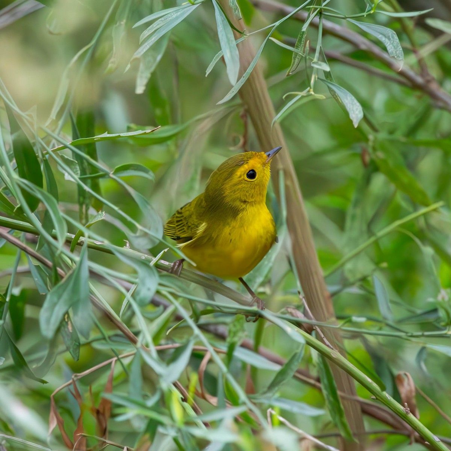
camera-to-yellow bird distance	44.9 centimeters
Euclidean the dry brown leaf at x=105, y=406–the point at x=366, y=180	22.4 centimeters
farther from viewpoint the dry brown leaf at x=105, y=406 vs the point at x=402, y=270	the point at x=402, y=270
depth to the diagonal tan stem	41.7 centimeters
